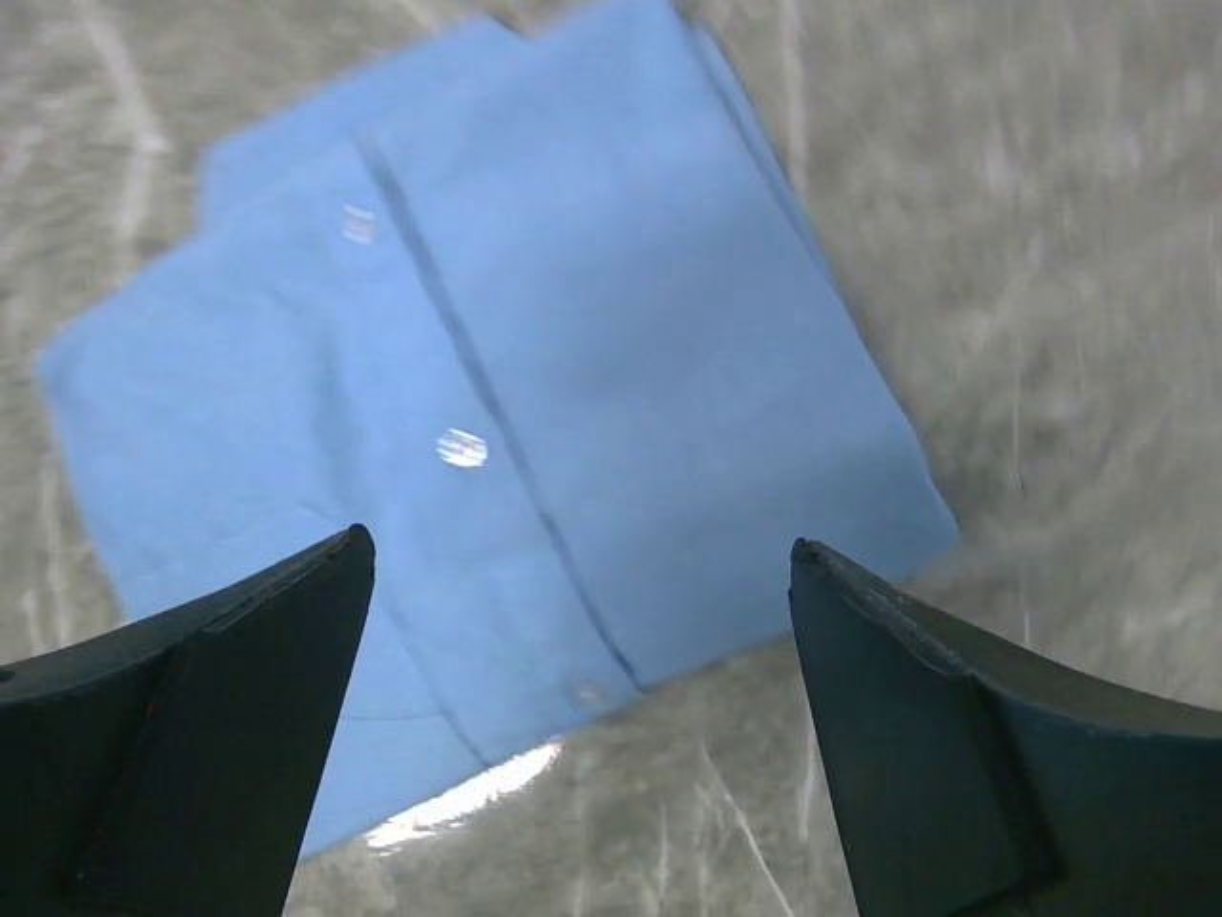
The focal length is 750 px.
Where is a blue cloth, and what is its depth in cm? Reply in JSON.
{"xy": [548, 258], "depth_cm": 24.5}
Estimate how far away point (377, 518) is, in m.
0.253
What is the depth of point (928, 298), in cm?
26.2
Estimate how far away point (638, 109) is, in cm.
24.9
